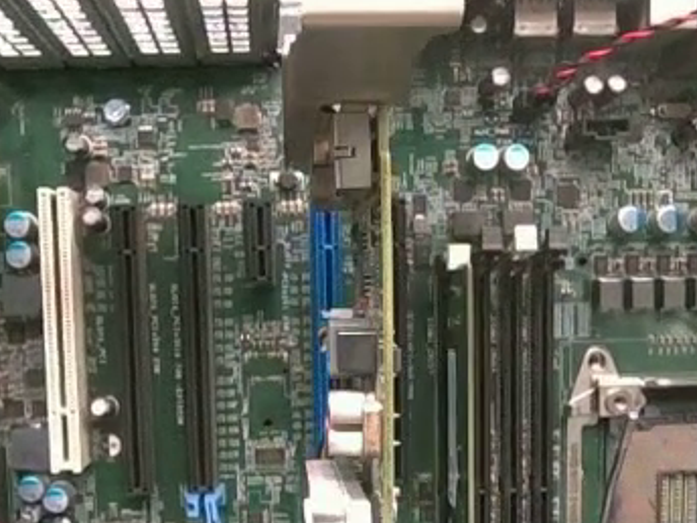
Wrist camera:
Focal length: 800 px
### distance camera point 234,276
About 0.254 m

### How far away from the viewer does point 673,509 sit?
About 0.264 m

### Estimate the distance from the camera to point 562,509.
About 0.260 m

### Give the 3D distance separating point 695,197 and point 187,128.
About 0.165 m

### how far away is point 130,436 from the camera in this shot
About 0.243 m

### distance camera point 695,197
About 0.270 m

